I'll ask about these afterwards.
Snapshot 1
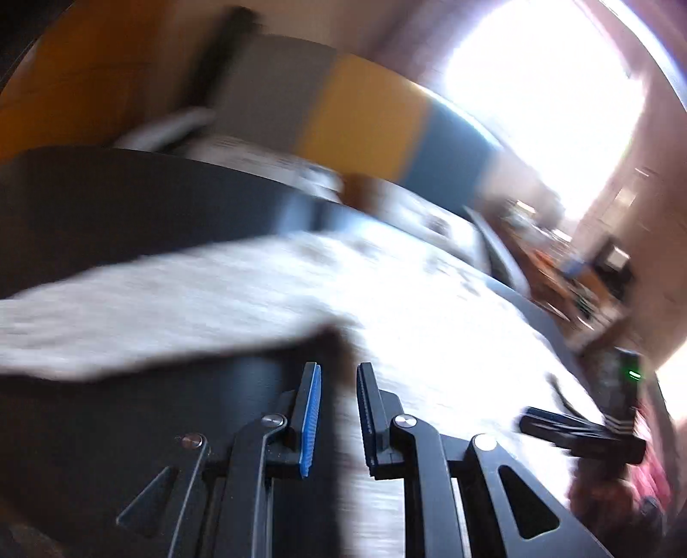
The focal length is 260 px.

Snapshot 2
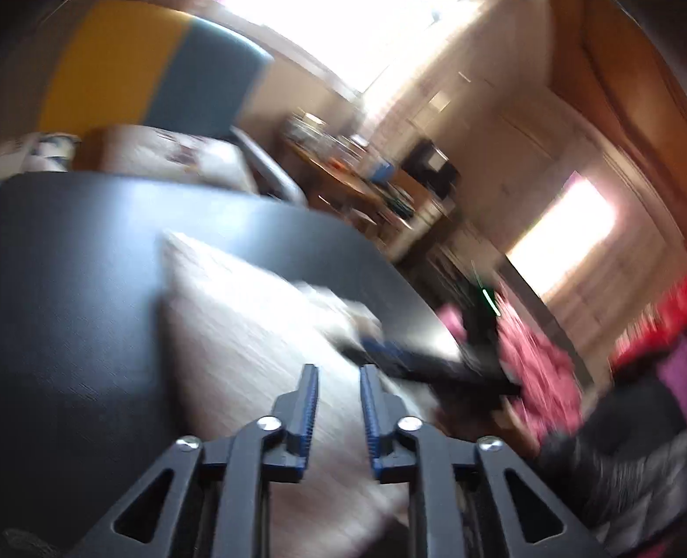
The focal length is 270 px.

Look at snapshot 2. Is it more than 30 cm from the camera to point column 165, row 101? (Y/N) Y
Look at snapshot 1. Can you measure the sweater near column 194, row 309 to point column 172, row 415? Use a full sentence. Taking depth into account, the sweater near column 194, row 309 and point column 172, row 415 are 8.3 cm apart.
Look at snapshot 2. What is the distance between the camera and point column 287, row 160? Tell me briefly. Point column 287, row 160 sits 144.9 cm from the camera.
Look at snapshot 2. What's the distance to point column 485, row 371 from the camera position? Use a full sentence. From the look of it, point column 485, row 371 is 19.0 cm from the camera.
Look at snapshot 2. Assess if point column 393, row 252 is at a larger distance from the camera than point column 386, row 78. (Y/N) Y
